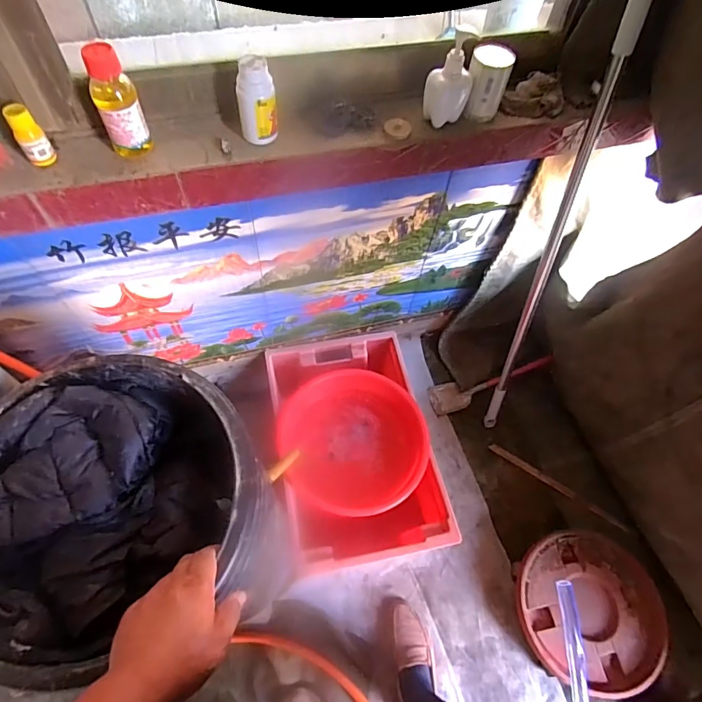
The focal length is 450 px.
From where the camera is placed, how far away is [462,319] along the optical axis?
135.3 cm

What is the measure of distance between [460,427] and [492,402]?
138mm

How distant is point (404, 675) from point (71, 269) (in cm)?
108.7

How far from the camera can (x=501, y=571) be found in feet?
3.830

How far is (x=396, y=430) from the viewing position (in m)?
1.228

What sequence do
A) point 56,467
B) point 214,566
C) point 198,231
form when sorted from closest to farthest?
point 214,566 → point 56,467 → point 198,231

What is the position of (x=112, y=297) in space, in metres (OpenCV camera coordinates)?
(-0.477, -0.107, 0.905)

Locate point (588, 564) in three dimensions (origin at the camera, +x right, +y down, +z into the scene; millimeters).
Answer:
(588, 529, 1121)

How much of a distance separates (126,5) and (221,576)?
6.674 feet

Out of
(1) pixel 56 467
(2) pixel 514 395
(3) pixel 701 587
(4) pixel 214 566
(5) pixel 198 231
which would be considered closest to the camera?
(4) pixel 214 566

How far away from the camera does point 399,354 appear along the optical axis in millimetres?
1275

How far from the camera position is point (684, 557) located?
102.9 centimetres

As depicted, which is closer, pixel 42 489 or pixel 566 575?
pixel 42 489

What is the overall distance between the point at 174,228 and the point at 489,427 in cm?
102.3

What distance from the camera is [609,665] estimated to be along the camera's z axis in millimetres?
1036

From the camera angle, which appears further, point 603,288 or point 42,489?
point 603,288

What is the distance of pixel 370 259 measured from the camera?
104.1cm

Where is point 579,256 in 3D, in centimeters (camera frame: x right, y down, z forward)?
(56.2, -23.2, 111.2)

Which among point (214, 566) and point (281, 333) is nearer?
point (214, 566)

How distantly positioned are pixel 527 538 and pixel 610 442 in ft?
1.124

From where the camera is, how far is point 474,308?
1320 millimetres

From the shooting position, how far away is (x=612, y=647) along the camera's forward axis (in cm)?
104.7

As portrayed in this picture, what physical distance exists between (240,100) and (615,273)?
868mm
